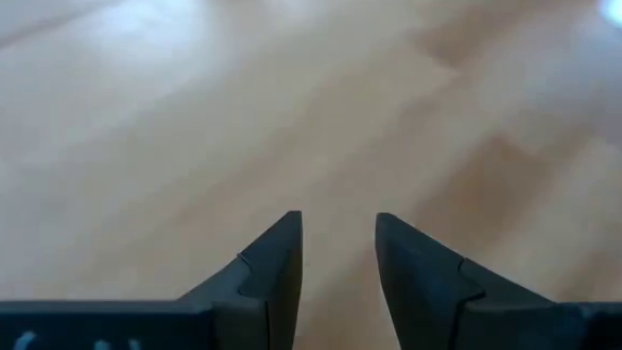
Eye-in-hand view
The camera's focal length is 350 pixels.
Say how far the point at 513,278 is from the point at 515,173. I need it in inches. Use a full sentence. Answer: The point at 515,173 lies at a distance from the point at 513,278 of about 2.4 inches.
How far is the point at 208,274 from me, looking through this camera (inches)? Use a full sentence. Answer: The point at 208,274 is at a depth of 6.1 inches.
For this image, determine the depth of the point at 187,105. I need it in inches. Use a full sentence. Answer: In this image, the depth of the point at 187,105 is roughly 7.7 inches.
